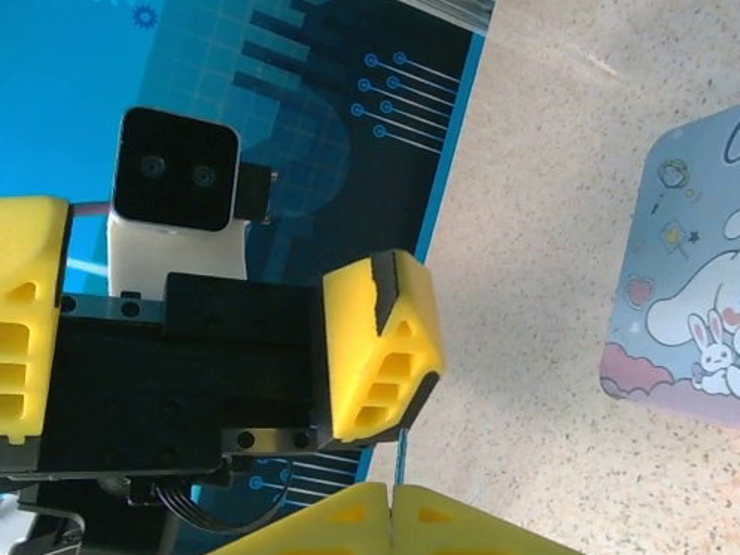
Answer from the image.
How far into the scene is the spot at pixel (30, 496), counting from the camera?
About 26.1 cm.
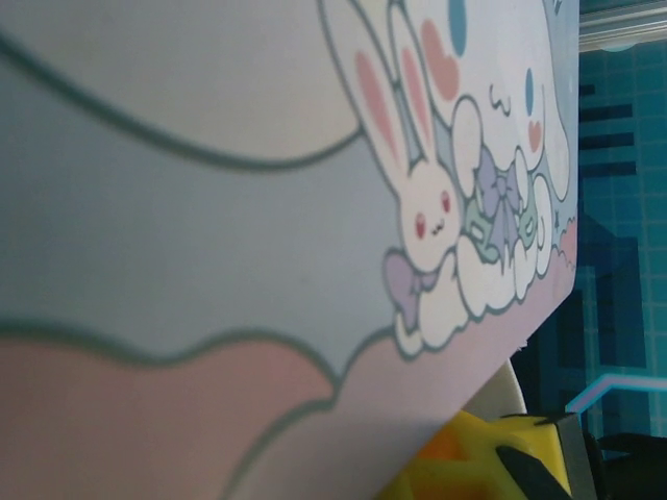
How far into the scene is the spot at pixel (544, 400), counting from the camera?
About 55.8 cm.
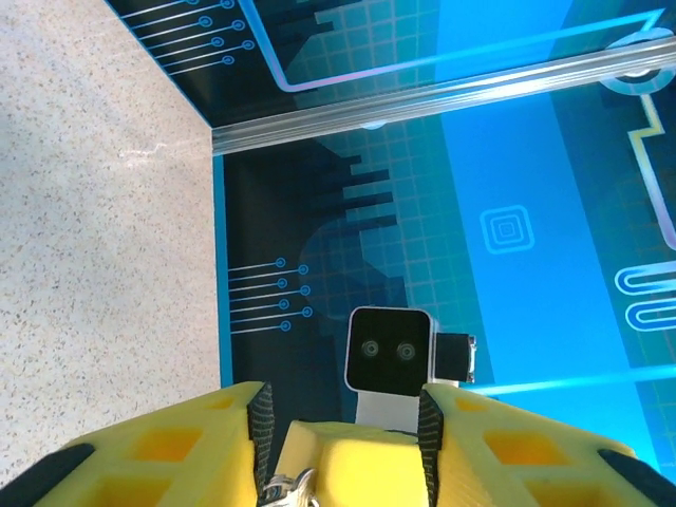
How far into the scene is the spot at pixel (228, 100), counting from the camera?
About 70.7 cm.
